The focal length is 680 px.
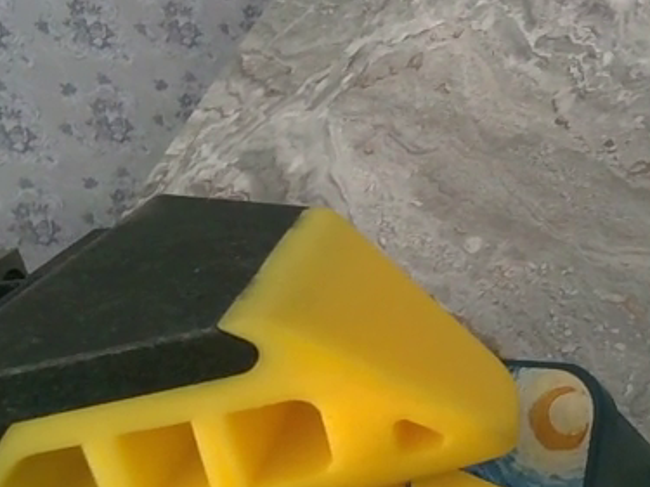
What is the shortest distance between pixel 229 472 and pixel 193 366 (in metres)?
0.013

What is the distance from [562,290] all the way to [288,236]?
24.3 centimetres

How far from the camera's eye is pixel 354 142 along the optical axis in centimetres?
45.9

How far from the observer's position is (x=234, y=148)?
0.553 metres

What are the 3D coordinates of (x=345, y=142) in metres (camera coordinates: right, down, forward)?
(0.015, -0.069, 0.464)

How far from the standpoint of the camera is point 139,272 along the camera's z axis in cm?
8.7

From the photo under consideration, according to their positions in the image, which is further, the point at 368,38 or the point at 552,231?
the point at 368,38

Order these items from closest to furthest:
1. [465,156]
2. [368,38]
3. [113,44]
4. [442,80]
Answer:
[465,156] → [442,80] → [368,38] → [113,44]

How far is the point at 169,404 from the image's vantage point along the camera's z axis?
0.233 feet

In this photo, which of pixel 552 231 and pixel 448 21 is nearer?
pixel 552 231

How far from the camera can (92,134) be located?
649 mm

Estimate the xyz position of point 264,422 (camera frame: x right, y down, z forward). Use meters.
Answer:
(-0.007, 0.021, 0.079)

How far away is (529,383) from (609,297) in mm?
101

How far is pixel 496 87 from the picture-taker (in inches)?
15.74

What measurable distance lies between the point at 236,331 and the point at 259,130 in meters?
0.484

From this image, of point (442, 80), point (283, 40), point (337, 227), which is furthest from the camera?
point (283, 40)

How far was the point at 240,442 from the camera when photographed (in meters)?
0.075

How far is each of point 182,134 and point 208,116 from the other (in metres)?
0.031

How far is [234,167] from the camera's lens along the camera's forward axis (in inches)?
21.09

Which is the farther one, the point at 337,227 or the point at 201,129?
the point at 201,129

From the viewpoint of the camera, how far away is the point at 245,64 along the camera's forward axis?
613 mm

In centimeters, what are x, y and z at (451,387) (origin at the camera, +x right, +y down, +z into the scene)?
(1.5, 1.7, 7.9)
